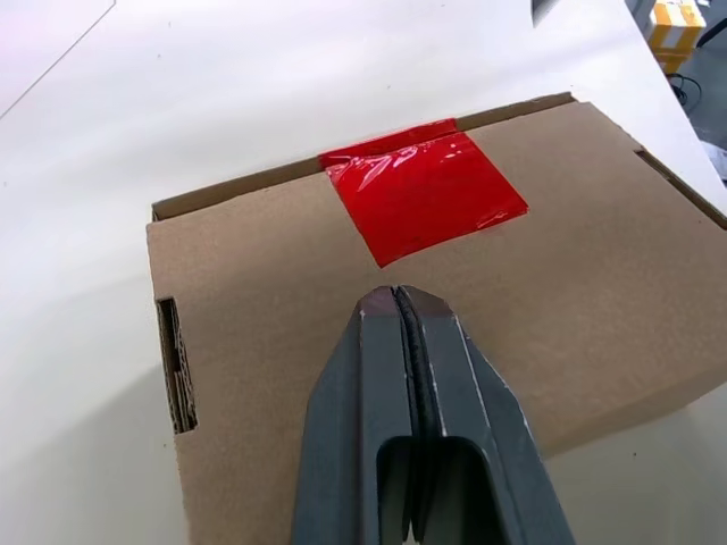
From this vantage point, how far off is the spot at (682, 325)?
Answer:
About 10.0 centimetres from the camera.
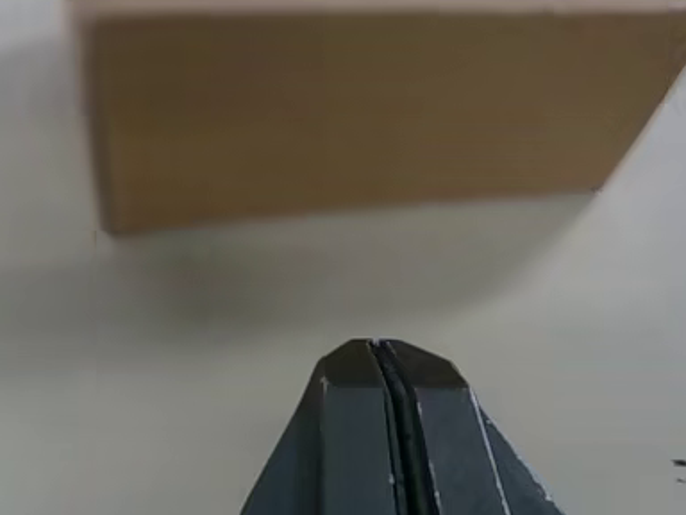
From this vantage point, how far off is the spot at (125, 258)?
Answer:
About 17.6 centimetres from the camera.
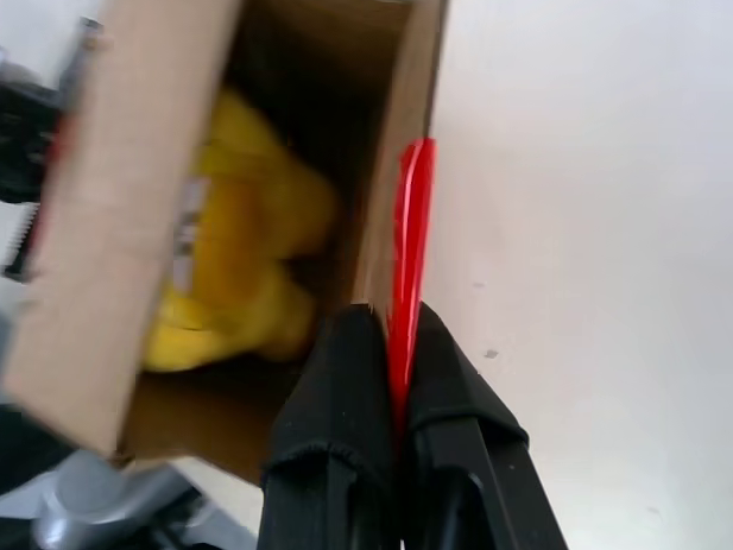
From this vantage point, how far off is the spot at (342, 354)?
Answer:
About 6.7 centimetres from the camera.
